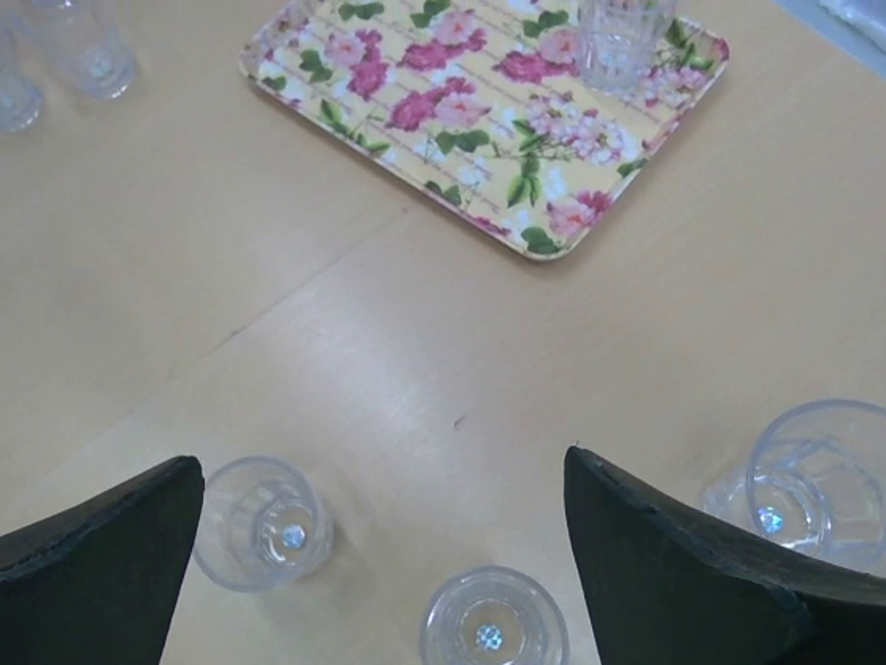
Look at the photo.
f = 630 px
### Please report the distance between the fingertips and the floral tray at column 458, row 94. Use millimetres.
375 millimeters

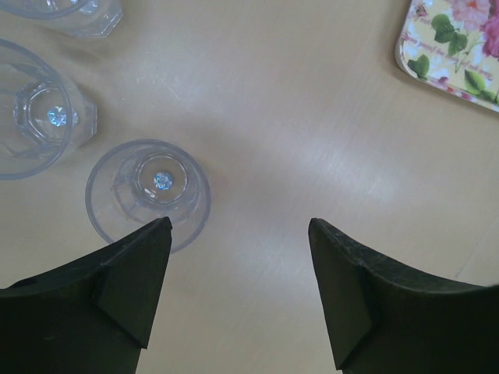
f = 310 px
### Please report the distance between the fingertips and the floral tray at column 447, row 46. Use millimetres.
229 millimeters

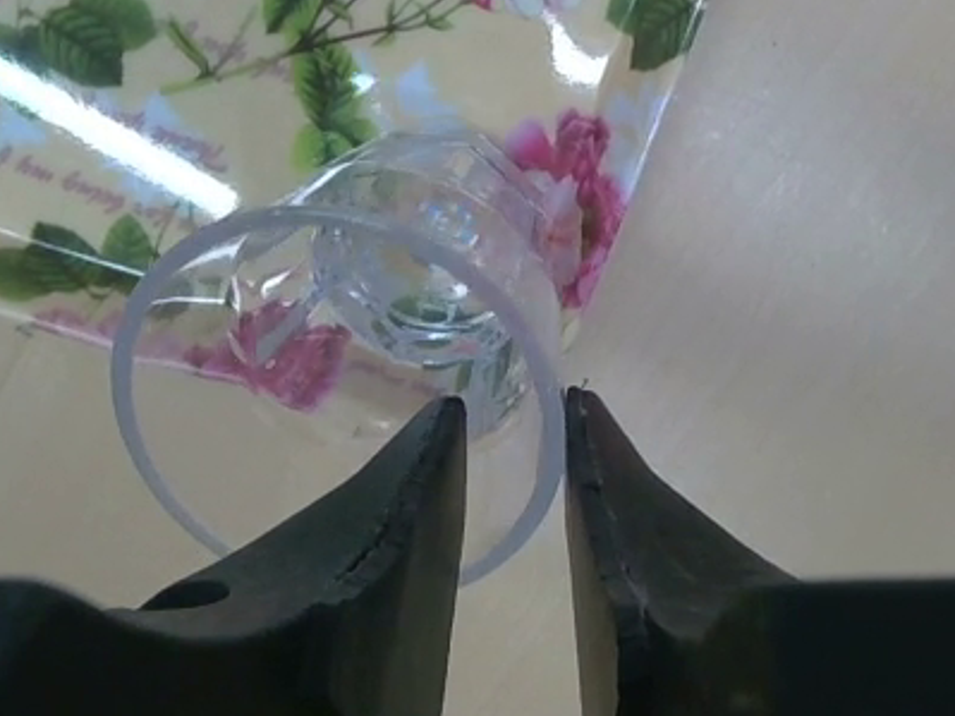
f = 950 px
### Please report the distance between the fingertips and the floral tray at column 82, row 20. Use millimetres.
115 millimeters

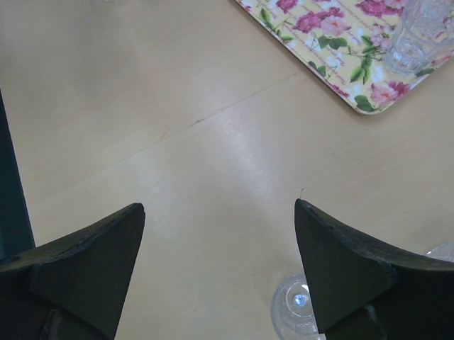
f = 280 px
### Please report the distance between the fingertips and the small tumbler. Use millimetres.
369 millimeters

